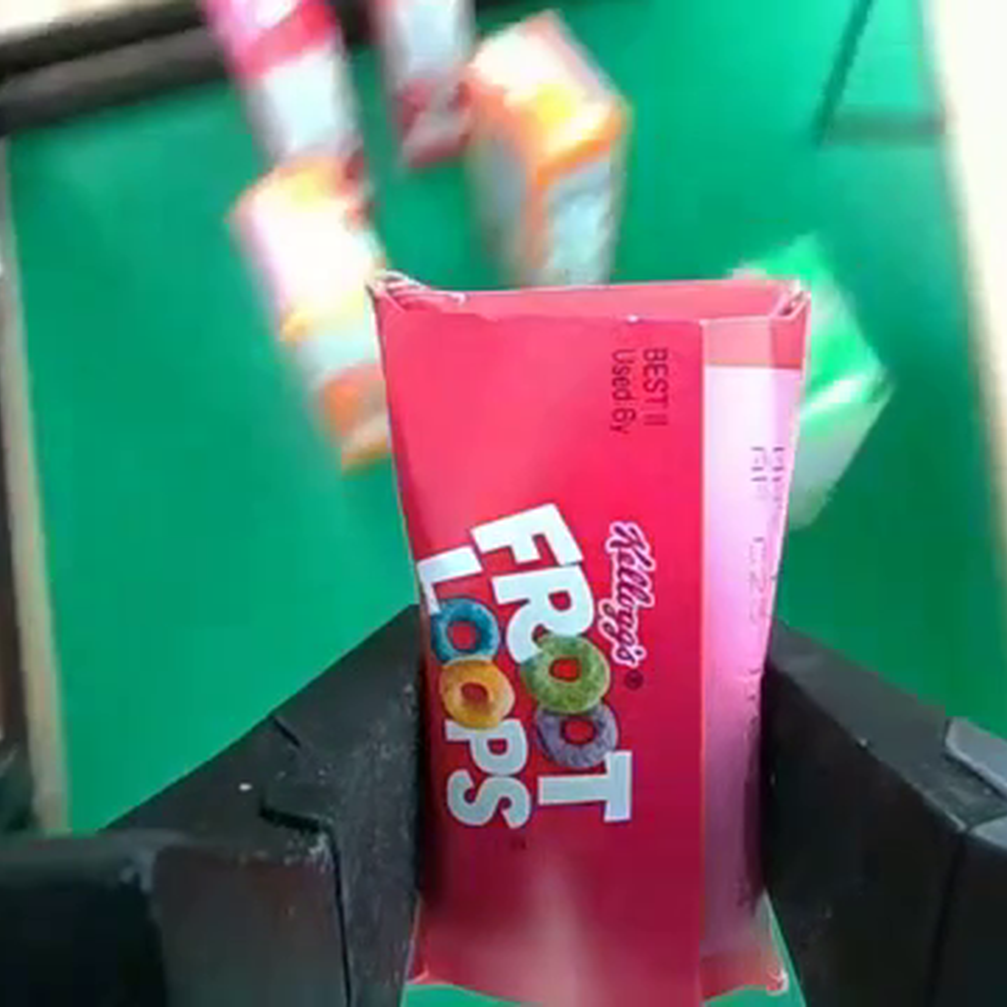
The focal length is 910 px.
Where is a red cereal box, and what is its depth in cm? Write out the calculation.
Position in the image: (281, 43)
Edge pixels: (247, 103), (348, 83)
Apparent span = sqrt((348 - 247)^2 + (103 - 83)^2) = 103 px
Real span: about 5.0 cm
Distance = focal length * real span / apparent span = 910 * 5.0 / 103 = 44.2 cm
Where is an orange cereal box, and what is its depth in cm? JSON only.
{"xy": [306, 236], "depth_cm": 35.7}
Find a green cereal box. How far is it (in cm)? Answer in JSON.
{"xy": [846, 376], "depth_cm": 31.3}
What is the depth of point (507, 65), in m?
0.394
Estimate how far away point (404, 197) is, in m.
0.528
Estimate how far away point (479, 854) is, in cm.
8.6
